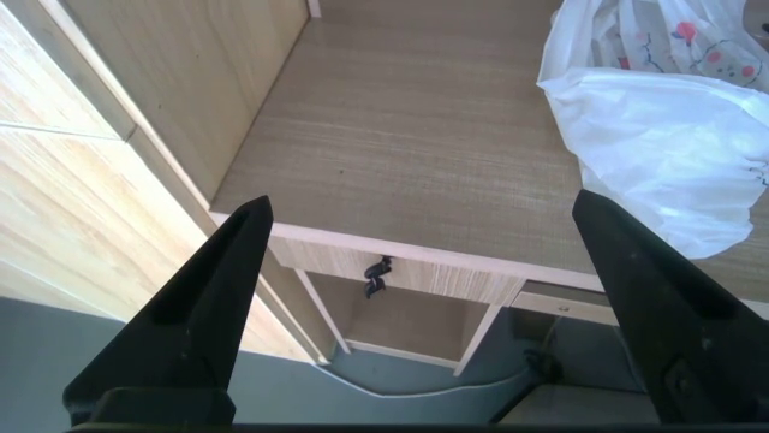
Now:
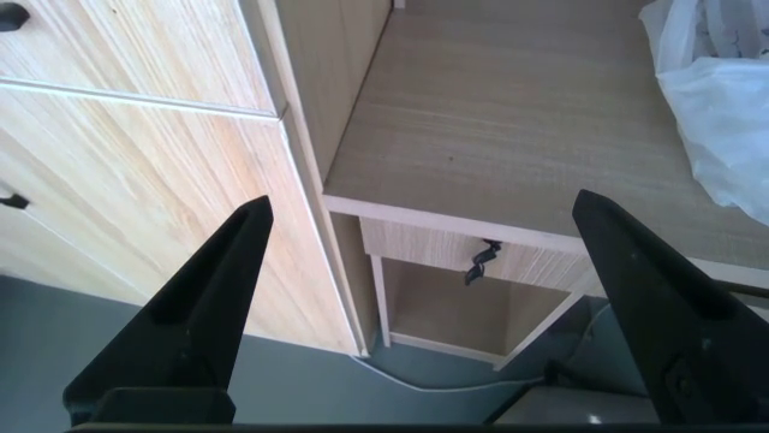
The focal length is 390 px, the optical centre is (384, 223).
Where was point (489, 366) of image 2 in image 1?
[451, 371]
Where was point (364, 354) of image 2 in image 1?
[323, 361]
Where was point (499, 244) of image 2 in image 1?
[389, 259]
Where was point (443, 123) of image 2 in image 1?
[341, 135]
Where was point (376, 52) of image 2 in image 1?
[287, 64]
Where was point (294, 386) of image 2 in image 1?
[255, 395]
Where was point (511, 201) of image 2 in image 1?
[395, 214]
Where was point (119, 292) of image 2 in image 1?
[73, 304]
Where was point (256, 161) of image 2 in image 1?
[125, 181]
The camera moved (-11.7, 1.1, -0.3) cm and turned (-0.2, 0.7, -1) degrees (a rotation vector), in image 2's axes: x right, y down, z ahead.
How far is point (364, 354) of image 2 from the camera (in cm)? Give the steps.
Match in image 1: (323, 361)
Lens distortion: small
With the camera's turn undone = (323, 361) rotated by (0.2, -0.7, 1) degrees = (316, 359)
Shift in x = 316 − 364 = -48 px
Pixels from centre = 316 − 384 = -68 px
Depth = (focal length × move right − pixels from centre × move ahead) / shift = (390 × (-11.7) − (-68) × (-0.3)) / (-48) = (-4563 − 20.4) / (-48) = -4583.4 / (-48) = 95.5 cm
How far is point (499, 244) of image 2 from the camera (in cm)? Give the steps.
Match in image 1: (389, 259)
Lens distortion: small
With the camera's turn undone = (389, 259) rotated by (0.2, -0.7, 1) degrees = (384, 258)
Shift in x = 384 − 499 = -115 px
Pixels from centre = 384 − 384 = 0 px
Depth = (focal length × move right − pixels from centre × move ahead) / shift = (390 × (-11.7) − 0 × (-0.3)) / (-115) = (-4563 − 0) / (-115) = -4563 / (-115) = 39.7 cm
